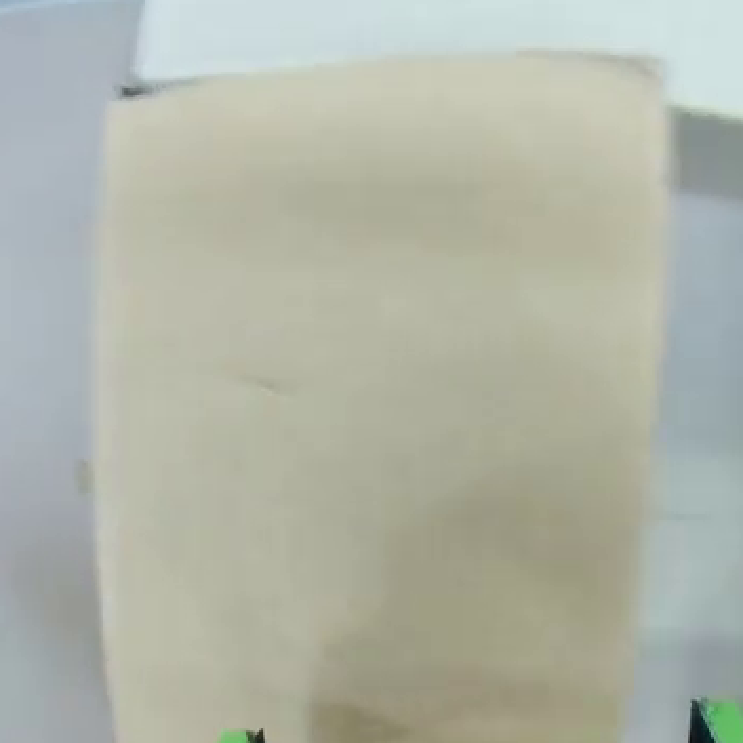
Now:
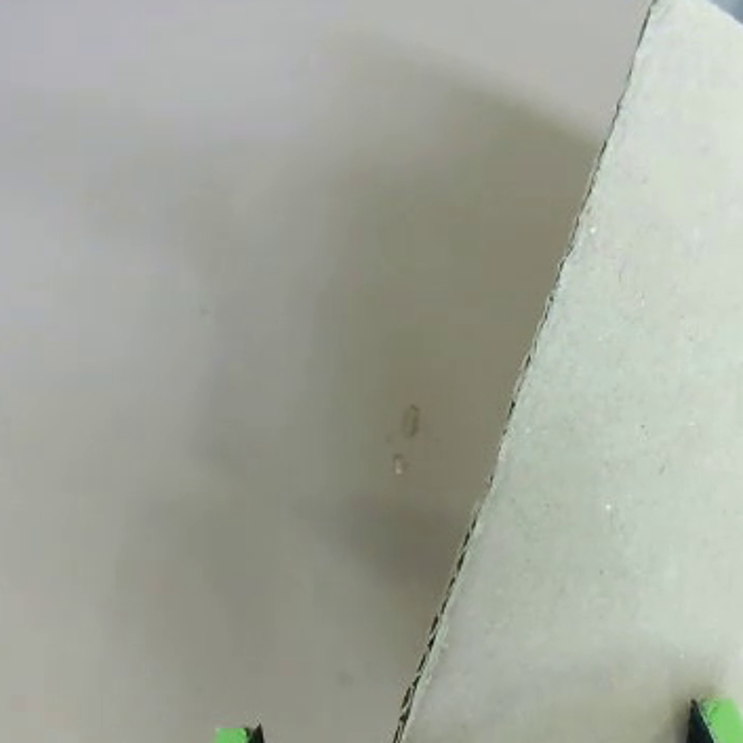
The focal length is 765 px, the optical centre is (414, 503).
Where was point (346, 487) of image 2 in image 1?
out of view
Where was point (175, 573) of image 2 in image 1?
out of view
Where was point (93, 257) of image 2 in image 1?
out of view
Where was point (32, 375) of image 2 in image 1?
out of view
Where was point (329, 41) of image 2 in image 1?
out of view
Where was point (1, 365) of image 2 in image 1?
out of view
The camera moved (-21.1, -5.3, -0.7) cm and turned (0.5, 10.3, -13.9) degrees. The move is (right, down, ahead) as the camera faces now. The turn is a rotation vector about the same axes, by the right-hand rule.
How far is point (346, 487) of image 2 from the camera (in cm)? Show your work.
Match in image 1: out of view, so can't triangulate
Depth by eye: about 24.2 cm
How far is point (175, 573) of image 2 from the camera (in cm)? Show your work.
Match in image 1: out of view, so can't triangulate
Depth by eye: about 24.1 cm
